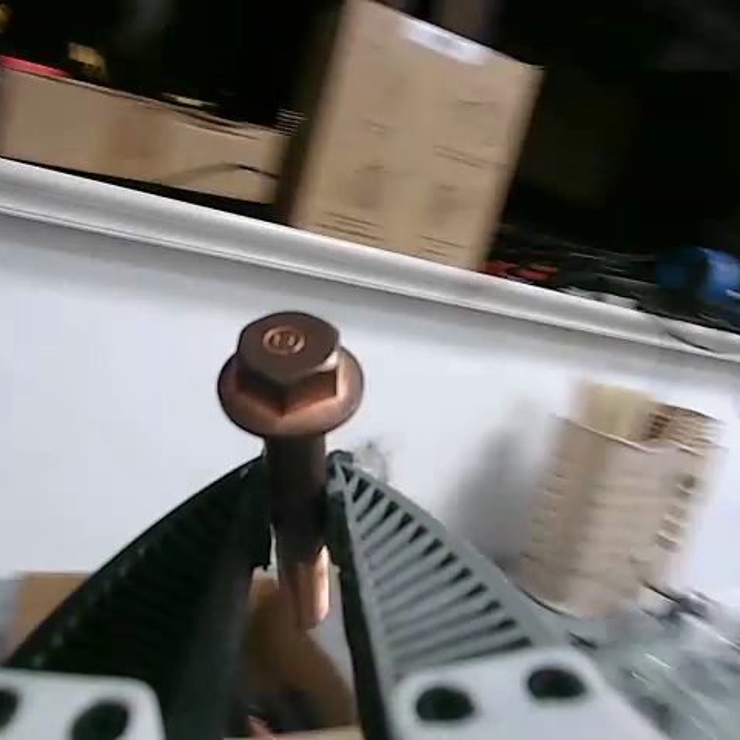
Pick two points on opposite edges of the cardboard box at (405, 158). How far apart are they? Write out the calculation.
Actual size ≈ 17.9 cm
Edges: (376, 245), (447, 33)
Apparent size = sqrt((447 - 376)^2 + (245 - 33)^2) = 224 px
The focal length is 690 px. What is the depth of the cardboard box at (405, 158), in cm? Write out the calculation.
Distance = focal length * actual size / apparent size = 690 * 17.9 / 224 = 55.1 cm
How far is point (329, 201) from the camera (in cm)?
54.0
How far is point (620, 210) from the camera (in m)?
0.786
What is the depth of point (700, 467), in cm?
67.9
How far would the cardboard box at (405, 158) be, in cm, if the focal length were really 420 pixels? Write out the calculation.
Distance = focal length * actual size / apparent size = 420 * 17.9 / 224 = 33.6 cm
